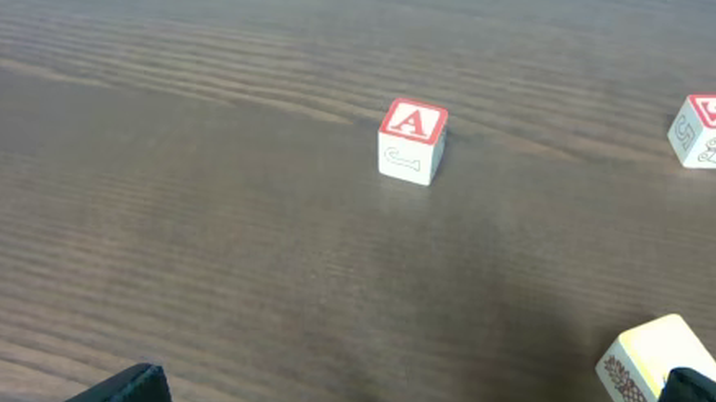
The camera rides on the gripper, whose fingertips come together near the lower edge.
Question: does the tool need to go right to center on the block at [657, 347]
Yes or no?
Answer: Yes.

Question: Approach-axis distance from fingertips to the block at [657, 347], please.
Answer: Looks like 8.5 cm.

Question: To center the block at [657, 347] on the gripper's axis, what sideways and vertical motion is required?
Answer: The gripper should go 9.5 cm to the right and 6.3 cm down.

